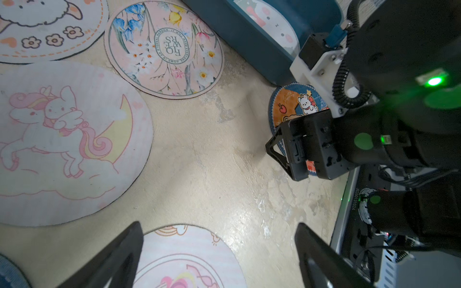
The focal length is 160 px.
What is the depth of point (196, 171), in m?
0.213
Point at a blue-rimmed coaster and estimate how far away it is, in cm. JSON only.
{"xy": [296, 100], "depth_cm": 31.2}
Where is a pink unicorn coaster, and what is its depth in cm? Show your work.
Pixel: (75, 121)
Opposite edges: (76, 62), (76, 218)
Size in pixels = 218 - 62 = 156 px
Real size ~ 17.2 cm
Depth = focal length * real size / size in pixels = 160 * 17.2 / 156 = 17.6 cm
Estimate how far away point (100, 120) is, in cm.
19.1
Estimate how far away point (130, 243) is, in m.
0.082
